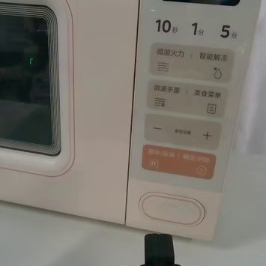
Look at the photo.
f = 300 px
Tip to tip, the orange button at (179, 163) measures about 59 mm.
